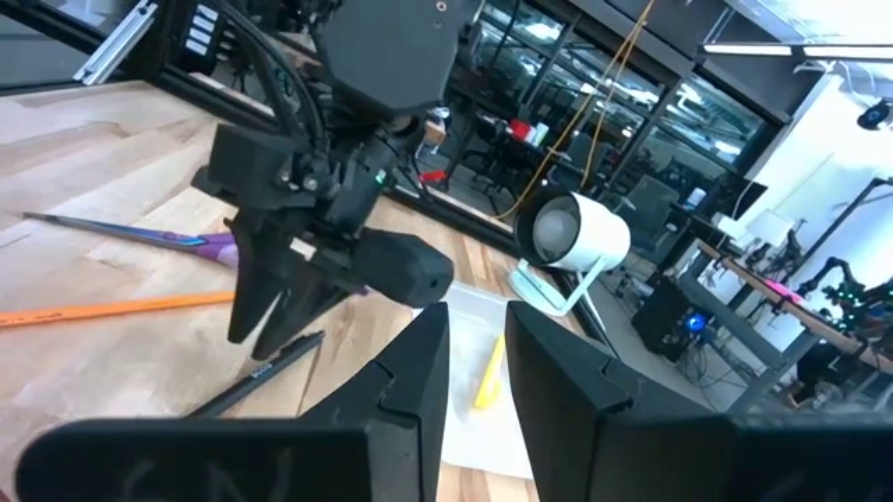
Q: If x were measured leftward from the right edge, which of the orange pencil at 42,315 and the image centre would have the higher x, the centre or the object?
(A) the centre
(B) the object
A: (B)
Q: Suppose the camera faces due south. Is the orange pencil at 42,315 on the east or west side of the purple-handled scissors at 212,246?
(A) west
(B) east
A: (B)
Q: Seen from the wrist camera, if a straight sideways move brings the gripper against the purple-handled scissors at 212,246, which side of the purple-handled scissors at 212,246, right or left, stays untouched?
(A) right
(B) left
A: (B)
